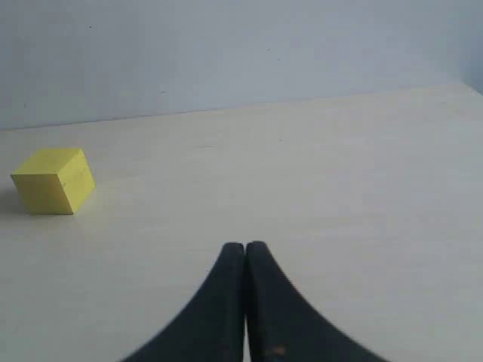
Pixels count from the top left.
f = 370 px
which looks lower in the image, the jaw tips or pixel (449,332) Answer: pixel (449,332)
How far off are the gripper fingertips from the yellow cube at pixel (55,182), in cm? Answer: 37.5 centimetres
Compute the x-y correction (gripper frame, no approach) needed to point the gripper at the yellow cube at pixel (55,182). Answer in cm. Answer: left 20.9 centimetres / down 9.3 centimetres
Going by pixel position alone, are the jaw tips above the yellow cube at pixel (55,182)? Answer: no
